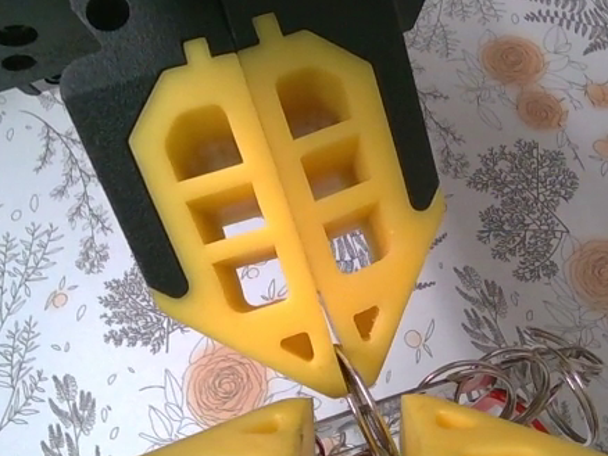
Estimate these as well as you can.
Q1. I'm trying to figure out if the spot at pixel [253, 7] or the spot at pixel [494, 81] is closer to the camera. Which?
A) the spot at pixel [253, 7]
B) the spot at pixel [494, 81]
A1. A) the spot at pixel [253, 7]

Q2. What's the distance to the spot at pixel [318, 32] from the camera position?
A) 6.0 centimetres
B) 8.5 centimetres
C) 11.9 centimetres
D) 16.7 centimetres
A2. B) 8.5 centimetres

Q3. Please report the distance between the lens and the spot at pixel [396, 78].
A) 4.9 centimetres
B) 8.8 centimetres
A3. B) 8.8 centimetres

Q4. Quick one: depth of the spot at pixel [414, 307]?
A) 118.6 centimetres
B) 56.0 centimetres
C) 26.5 centimetres
A4. C) 26.5 centimetres

Q5. The spot at pixel [319, 201] is less than 16 centimetres from camera, true?
A) No
B) Yes
A5. B) Yes

Q6. Please report the distance between the lens and the spot at pixel [511, 96].
A) 31.4 centimetres
B) 64.7 centimetres
A6. A) 31.4 centimetres

Q7. How far off is the spot at pixel [318, 32] from the spot at pixel [494, 81]?
A) 26.9 centimetres
B) 53.7 centimetres
C) 214.4 centimetres
D) 107.3 centimetres
A7. A) 26.9 centimetres

